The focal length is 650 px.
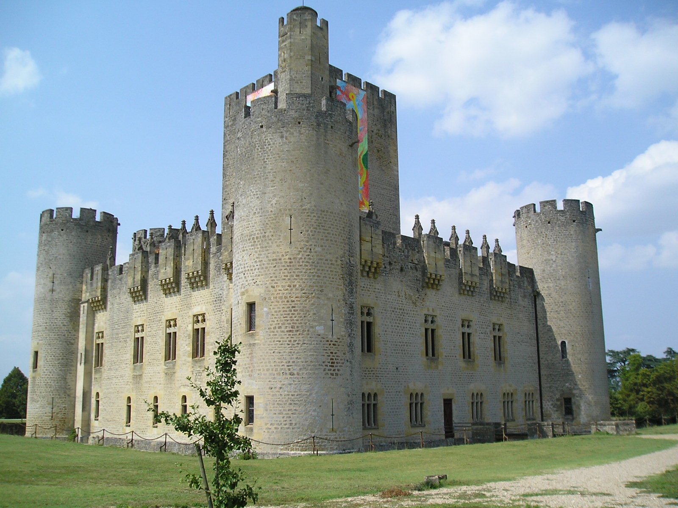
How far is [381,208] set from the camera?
33344 mm

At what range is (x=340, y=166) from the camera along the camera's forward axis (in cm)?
2289

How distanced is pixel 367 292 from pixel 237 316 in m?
5.53

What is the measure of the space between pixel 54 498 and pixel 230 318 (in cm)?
1216

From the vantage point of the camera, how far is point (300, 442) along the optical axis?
20.4 metres

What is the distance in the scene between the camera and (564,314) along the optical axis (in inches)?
1355

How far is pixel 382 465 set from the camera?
57.5ft

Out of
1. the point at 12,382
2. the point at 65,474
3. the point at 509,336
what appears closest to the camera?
the point at 65,474

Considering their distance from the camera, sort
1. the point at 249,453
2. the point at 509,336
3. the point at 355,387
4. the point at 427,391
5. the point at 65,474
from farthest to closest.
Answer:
1. the point at 509,336
2. the point at 427,391
3. the point at 355,387
4. the point at 65,474
5. the point at 249,453

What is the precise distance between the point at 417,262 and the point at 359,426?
860cm

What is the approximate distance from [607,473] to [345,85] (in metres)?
23.1

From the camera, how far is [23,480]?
14992 millimetres

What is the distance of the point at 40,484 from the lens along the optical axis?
14.4 metres

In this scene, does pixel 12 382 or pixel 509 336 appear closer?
pixel 509 336

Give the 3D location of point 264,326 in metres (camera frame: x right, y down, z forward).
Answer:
(-2.45, 2.38, 21.39)

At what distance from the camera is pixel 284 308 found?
21281 millimetres

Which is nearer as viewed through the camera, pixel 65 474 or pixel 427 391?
pixel 65 474

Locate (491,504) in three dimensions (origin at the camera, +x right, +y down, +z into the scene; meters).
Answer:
(2.57, 4.23, 10.91)

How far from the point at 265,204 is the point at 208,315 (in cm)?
752

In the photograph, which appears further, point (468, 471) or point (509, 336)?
point (509, 336)

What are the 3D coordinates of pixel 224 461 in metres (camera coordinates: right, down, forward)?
(-1.65, 3.00, 9.35)

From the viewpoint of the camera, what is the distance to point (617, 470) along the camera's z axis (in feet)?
51.8

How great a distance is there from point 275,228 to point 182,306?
9.40m
